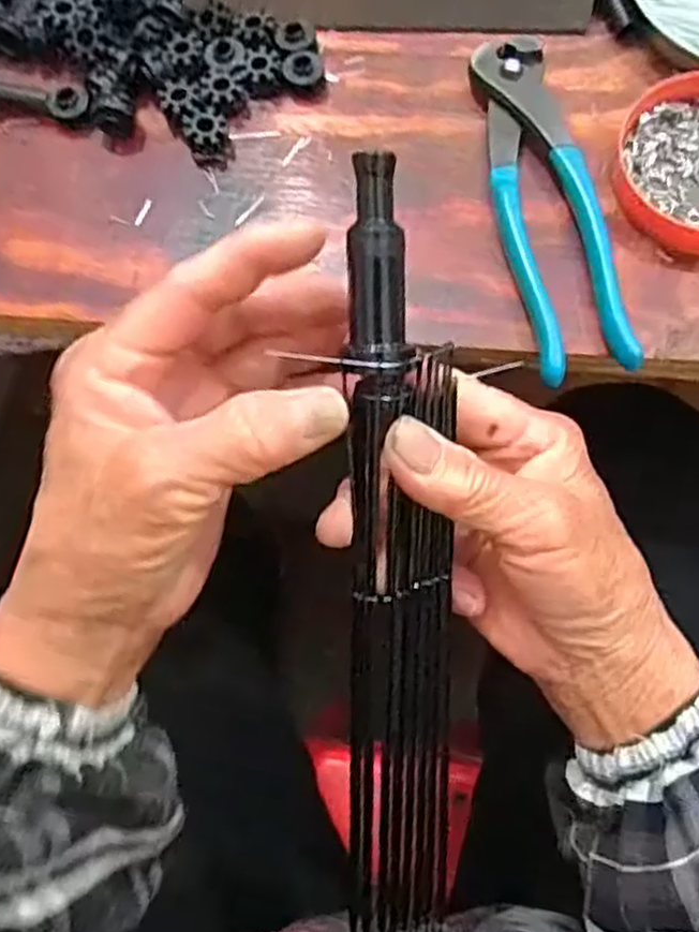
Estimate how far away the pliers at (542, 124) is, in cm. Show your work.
Opposite edges: (521, 35), (619, 365)
Real size across the line of sight ≈ 14.6 cm
Size in pixels = √((619 - 521)² + (365 - 35)²) = 344 px
Focal length ≈ 790 px
Distance from the camera = focal length × real size / size in pixels = 790 × 14.6 / 344 = 33.5 cm
